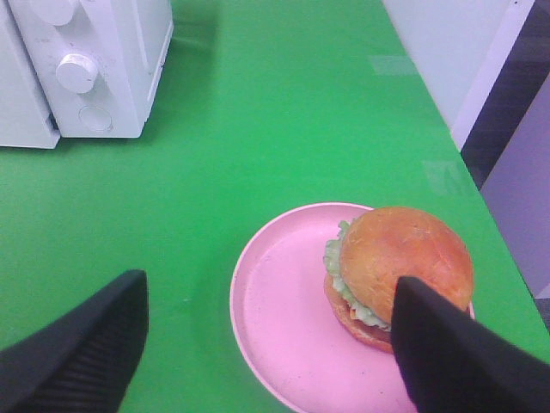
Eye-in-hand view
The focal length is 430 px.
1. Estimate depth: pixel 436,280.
0.301 m.
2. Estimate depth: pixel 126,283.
0.104 m.
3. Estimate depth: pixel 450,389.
0.088 m.
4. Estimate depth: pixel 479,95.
0.535 m.
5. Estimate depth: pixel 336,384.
0.332 m.
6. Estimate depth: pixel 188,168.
0.484 m.
